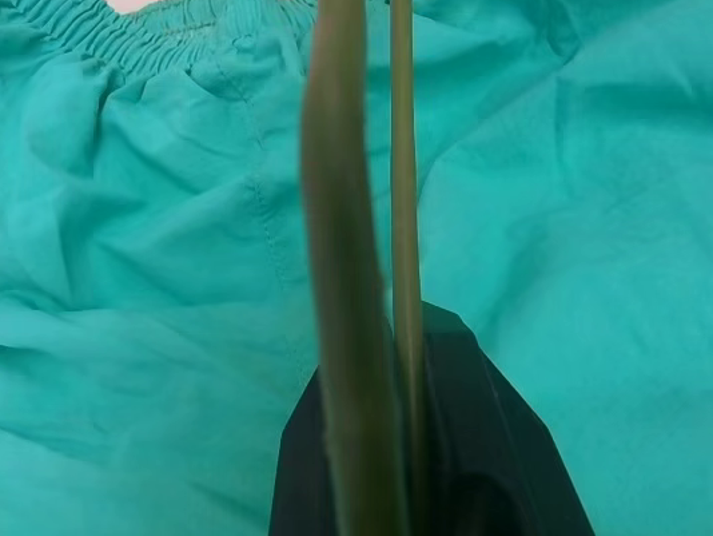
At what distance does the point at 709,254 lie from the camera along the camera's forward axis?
13.7cm

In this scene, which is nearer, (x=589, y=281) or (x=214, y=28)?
(x=589, y=281)

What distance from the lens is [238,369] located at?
143 millimetres

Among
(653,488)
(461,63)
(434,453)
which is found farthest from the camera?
(461,63)

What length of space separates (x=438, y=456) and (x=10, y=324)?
0.14m

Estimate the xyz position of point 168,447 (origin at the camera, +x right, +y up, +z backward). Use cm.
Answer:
(-4.9, -4.7, -13.6)

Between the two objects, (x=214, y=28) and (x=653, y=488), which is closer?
(x=653, y=488)

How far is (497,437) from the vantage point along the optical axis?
2.50 inches

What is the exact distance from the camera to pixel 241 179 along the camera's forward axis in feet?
0.52

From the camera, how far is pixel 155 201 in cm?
16.6

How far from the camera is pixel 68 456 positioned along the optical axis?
0.454 feet

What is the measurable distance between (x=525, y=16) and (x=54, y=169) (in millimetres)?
148

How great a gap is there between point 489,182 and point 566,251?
0.03 m

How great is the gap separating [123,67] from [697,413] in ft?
0.65

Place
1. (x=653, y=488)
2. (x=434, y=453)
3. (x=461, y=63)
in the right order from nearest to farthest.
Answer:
(x=434, y=453)
(x=653, y=488)
(x=461, y=63)

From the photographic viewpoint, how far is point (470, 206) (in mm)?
147

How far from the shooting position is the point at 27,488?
0.14 m

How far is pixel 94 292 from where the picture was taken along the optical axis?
153 mm

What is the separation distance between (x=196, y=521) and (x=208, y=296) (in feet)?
0.20

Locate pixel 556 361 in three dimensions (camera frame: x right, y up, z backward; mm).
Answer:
(47, -22, -123)

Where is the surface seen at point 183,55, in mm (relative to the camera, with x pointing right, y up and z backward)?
(-58, 72, -176)
